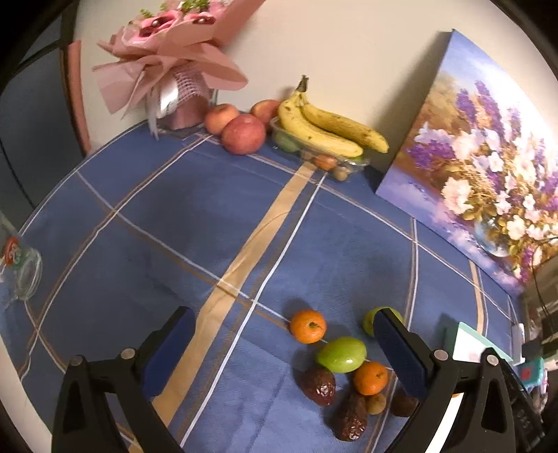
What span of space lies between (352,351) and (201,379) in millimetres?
147

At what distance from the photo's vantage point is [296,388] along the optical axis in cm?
17.7

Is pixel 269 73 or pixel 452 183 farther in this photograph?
pixel 269 73

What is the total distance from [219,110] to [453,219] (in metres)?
0.506

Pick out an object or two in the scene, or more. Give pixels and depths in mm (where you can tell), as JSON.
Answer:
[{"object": "flower painting", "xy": [481, 164]}, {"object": "tangerine", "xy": [308, 327], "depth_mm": 191}, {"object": "pink bouquet", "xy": [174, 52]}, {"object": "blue checked tabletop", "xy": [209, 216], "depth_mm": 262}, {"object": "small brown fruit", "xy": [376, 403], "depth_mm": 162}, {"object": "green fruit", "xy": [342, 354], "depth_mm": 177}]

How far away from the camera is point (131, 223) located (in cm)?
23.0

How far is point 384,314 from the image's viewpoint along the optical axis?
0.307ft

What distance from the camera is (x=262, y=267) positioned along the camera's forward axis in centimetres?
24.0

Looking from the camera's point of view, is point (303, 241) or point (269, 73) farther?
point (269, 73)

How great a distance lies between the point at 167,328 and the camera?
0.256 ft

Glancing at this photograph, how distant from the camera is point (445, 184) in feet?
0.983

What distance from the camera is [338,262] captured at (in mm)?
267

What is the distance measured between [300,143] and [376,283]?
9.98 inches

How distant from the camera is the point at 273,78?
1.156ft

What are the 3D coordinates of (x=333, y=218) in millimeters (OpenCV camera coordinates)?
(75, -39, 307)

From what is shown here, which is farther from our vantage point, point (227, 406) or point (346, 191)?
point (346, 191)

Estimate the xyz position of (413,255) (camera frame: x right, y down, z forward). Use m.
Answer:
(0.217, 0.017, 0.305)
